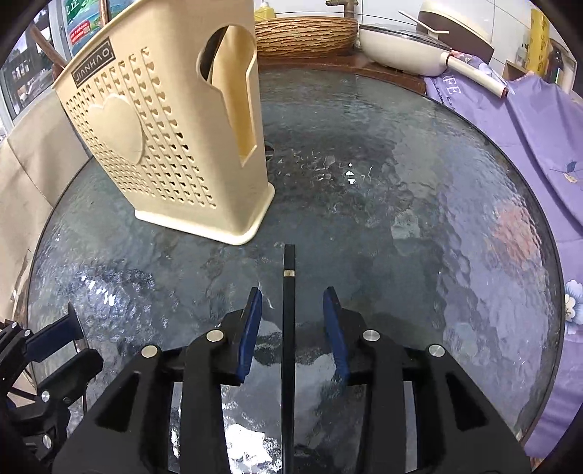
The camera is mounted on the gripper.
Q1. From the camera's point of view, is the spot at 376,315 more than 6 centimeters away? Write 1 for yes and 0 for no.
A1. 1

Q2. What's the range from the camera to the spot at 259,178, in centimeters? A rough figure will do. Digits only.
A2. 15

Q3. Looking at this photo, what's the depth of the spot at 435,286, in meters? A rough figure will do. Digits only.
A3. 0.13

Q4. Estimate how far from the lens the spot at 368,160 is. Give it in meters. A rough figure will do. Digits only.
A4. 0.21

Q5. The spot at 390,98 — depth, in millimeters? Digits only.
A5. 315

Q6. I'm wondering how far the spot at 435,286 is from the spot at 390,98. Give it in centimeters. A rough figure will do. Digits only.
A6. 34

